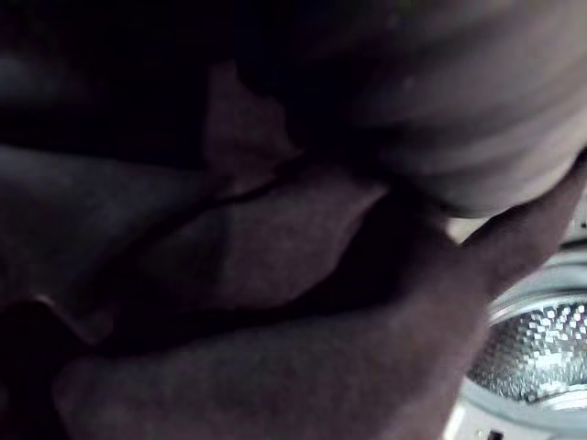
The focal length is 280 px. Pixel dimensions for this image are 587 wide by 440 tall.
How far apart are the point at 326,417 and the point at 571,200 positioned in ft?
0.300

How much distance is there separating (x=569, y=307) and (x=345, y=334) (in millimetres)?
543

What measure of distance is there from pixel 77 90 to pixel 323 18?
6.0 centimetres

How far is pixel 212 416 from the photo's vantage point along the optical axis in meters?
0.054

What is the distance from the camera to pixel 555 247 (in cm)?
8.0

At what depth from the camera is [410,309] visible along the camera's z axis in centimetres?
6.6

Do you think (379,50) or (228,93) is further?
(228,93)

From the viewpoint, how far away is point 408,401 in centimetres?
6.1

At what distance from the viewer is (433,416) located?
0.064 metres

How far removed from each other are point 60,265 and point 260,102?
0.061 metres

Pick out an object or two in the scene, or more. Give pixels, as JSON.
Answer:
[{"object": "shiny drum", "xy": [541, 352]}]

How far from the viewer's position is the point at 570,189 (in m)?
0.079

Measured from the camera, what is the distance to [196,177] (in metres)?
0.064

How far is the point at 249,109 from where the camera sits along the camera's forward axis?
0.079 meters

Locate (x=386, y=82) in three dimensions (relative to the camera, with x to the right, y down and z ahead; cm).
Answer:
(1.7, -3.0, 5.6)

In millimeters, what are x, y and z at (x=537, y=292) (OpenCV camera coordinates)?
(371, 100, 434)
